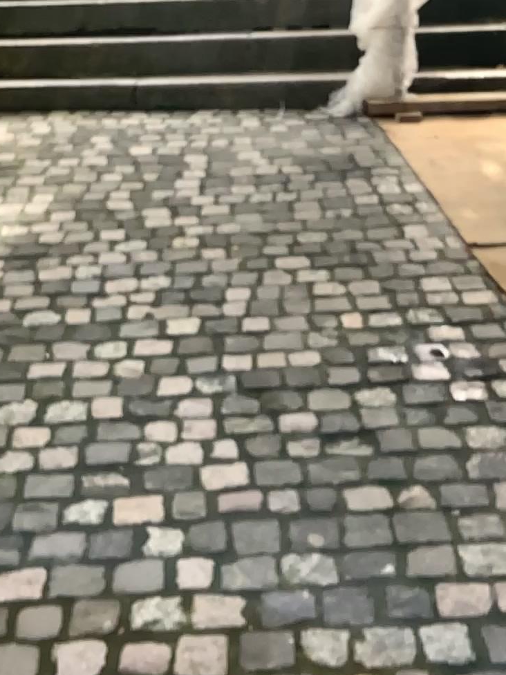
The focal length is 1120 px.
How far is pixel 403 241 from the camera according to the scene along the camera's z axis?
3.42m

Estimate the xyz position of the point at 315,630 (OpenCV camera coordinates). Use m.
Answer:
(0.10, 0.49, 1.88)

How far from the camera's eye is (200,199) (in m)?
3.82

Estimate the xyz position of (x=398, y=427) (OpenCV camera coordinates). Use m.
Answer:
(0.32, 0.20, 2.45)

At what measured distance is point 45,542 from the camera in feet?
6.98

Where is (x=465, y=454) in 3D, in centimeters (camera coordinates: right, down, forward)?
(45, 24, 235)

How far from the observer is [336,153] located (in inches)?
167

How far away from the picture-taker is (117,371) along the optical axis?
273 cm

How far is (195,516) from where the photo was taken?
2189mm

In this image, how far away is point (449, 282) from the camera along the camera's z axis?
3.14m

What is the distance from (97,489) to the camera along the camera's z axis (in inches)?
89.8

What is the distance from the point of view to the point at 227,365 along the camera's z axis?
8.98 feet
